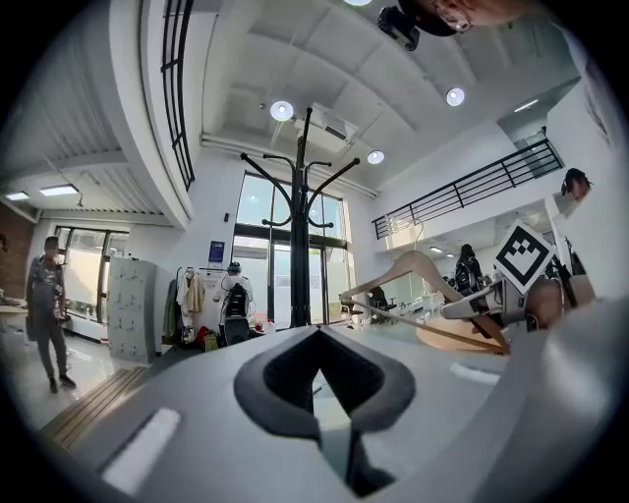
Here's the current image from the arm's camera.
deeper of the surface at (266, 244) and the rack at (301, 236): the surface at (266, 244)
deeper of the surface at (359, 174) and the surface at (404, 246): the surface at (359, 174)
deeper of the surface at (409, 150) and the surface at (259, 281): the surface at (409, 150)
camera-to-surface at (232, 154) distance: 315 centimetres
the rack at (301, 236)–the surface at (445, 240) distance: 476 centimetres
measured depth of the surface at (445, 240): 338 centimetres
